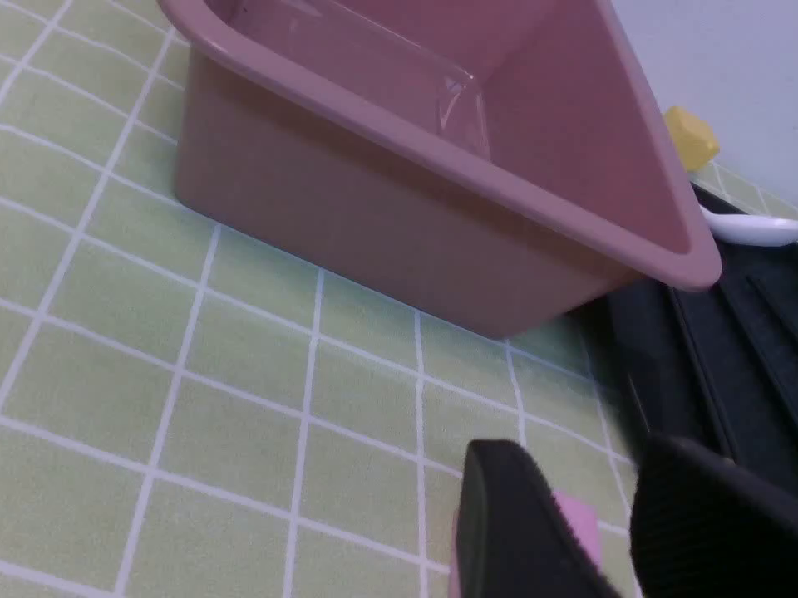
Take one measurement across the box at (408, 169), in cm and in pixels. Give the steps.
True size ≈ 21.3 cm
Opposite edges: (175, 169), (683, 169)
Apparent size = 683 - 175 = 508 px
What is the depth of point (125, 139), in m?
0.309
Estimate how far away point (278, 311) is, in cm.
28.8
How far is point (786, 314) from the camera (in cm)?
47.1
